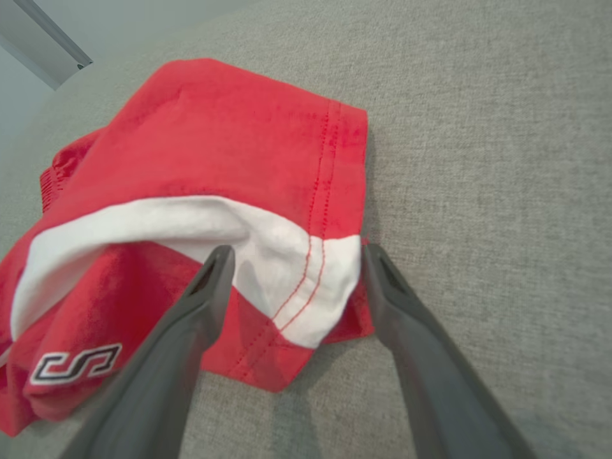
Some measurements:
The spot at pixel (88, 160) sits 12.2 centimetres from the camera.
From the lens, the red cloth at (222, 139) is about 12.2 centimetres away.
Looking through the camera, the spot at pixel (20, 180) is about 31.9 centimetres away.
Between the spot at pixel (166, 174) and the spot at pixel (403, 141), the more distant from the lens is the spot at pixel (403, 141).
